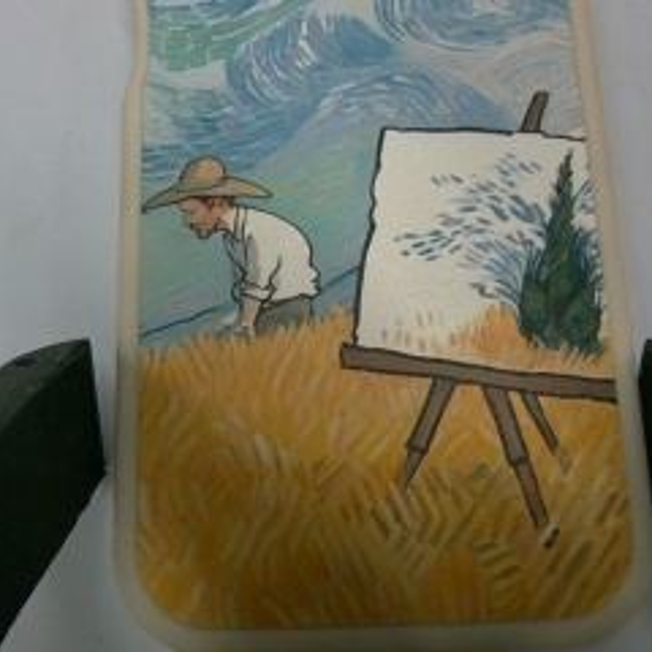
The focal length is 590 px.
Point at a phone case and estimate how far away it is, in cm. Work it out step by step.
Position in the image: (384, 484)
Opposite edges: (120, 324), (626, 324)
Apparent size = 626 - 120 = 506 px
Actual size ≈ 8.1 cm
Depth = focal length · actual size / apparent size = 590 · 8.1 / 506 = 9.4 cm
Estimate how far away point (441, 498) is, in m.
0.088
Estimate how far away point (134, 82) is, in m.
0.102
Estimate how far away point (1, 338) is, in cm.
10.8
